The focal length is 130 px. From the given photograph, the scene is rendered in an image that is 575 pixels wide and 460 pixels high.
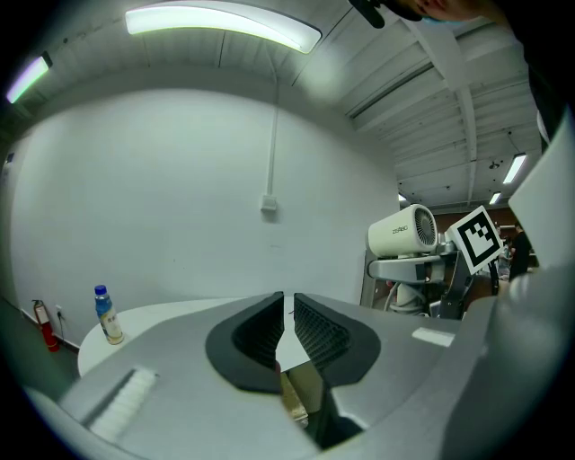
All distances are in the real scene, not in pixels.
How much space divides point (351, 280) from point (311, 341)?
1.312m

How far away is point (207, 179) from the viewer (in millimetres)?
712

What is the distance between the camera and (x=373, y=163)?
147.1 centimetres

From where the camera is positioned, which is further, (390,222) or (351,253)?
(351,253)

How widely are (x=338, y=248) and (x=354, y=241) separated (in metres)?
0.229

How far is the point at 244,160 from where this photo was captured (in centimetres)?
81.4

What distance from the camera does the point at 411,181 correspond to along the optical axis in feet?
8.382

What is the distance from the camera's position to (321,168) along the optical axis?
1081 mm

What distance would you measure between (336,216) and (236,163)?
873 millimetres

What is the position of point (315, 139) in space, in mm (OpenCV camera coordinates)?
(248, -805, 1081)

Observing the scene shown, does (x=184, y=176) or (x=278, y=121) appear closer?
(x=184, y=176)

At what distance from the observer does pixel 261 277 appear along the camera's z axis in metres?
0.826

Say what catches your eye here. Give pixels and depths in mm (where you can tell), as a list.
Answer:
- table [148, 316]
- hair dryer [404, 233]: 156 mm
- bottle [109, 315]

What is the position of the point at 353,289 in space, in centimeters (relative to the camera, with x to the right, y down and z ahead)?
(63.8, 59.7, 118.7)

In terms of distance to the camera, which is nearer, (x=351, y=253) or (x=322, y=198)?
(x=322, y=198)

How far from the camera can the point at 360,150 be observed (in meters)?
1.370

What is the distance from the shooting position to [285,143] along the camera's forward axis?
0.949 metres

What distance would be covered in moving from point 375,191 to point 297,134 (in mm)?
1122
